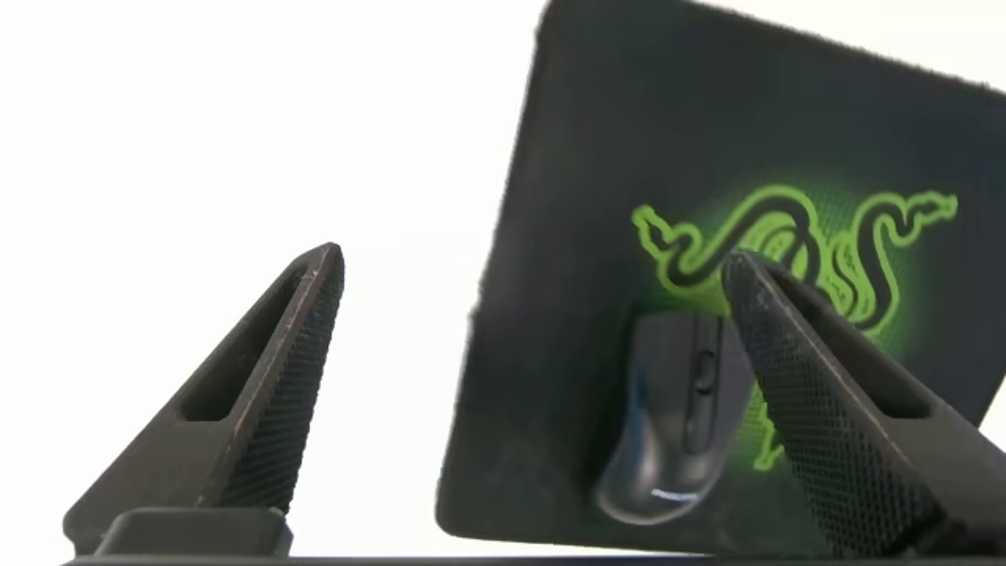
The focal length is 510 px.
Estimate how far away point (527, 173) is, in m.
0.201
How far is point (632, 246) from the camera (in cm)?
21.5
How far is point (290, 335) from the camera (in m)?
0.092
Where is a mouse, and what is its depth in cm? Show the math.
Pixel: (676, 417)
Endpoints: (626, 408), (735, 435)
Size in pixels = √((735 − 626)² + (435 − 408)²) = 112 px
Physical size ≈ 4.7 cm
Distance = focal length × physical size ÷ size in pixels = 510 × 4.7 ÷ 112 = 21.4 cm
